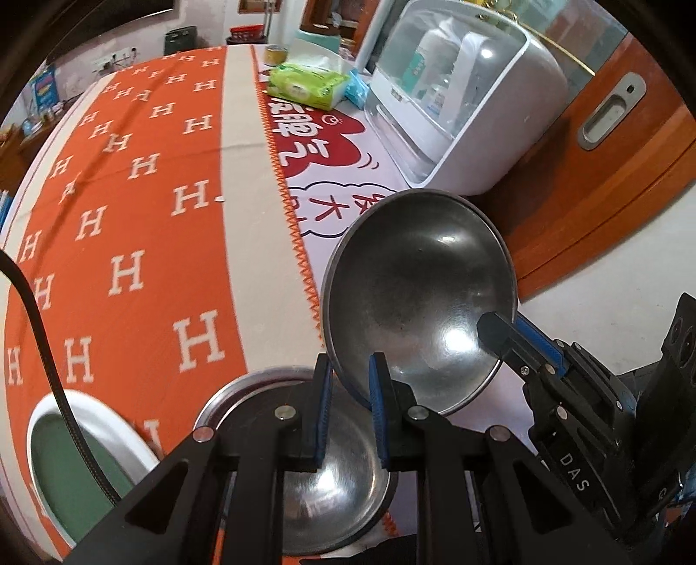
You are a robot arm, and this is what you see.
1. depth from camera for the surface at (155, 319)
approximately 20.3 cm
2. distance camera the steel bowl located at (418, 296)
approximately 14.5 cm
3. what depth is the surface at (162, 197) at
approximately 24.9 cm
4. How far apart, point to point, are the surface at (183, 284) and the steel bowl located at (418, 296)?
approximately 21.1 cm
5. How far away does the surface at (212, 442) sit from the point where this was shot?
approximately 6.1 cm
6. Estimate the camera's range to the surface at (336, 141).
approximately 36.4 cm
